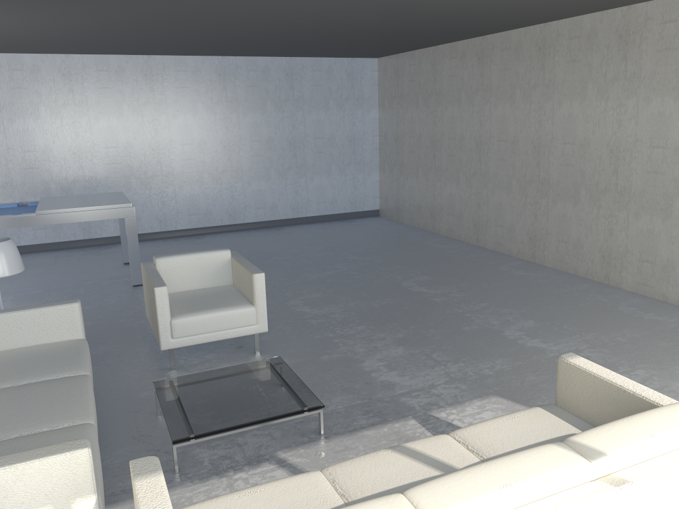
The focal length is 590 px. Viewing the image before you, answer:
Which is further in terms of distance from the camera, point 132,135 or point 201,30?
point 132,135

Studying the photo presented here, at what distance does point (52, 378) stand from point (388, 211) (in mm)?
6916

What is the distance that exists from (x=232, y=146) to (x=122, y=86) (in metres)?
1.66

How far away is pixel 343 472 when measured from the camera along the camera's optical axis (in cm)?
216

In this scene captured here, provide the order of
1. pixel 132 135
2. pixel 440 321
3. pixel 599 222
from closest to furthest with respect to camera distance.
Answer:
pixel 440 321, pixel 599 222, pixel 132 135

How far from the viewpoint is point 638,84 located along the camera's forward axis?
507cm

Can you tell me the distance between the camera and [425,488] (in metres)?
1.60

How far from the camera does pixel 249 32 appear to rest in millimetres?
5990

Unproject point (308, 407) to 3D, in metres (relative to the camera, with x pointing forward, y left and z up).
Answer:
(3.02, 0.16, -0.79)

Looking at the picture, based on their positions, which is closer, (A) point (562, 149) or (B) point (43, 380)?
(B) point (43, 380)

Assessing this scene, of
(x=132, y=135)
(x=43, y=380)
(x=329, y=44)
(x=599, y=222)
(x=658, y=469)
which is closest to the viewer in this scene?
(x=658, y=469)

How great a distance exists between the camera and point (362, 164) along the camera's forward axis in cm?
945

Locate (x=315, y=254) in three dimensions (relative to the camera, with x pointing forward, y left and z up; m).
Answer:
(7.21, 0.30, 0.00)

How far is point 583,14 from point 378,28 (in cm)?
195

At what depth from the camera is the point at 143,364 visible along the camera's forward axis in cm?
410

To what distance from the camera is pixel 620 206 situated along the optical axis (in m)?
5.39

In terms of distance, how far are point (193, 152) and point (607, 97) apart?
212 inches

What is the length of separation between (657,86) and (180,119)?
5.86m

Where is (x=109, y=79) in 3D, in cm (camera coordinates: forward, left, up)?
(769, 301, 229)

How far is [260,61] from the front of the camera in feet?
27.7

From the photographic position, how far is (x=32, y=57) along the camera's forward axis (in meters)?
7.29

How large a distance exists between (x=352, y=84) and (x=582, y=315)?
5601mm

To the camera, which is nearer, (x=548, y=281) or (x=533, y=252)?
(x=548, y=281)
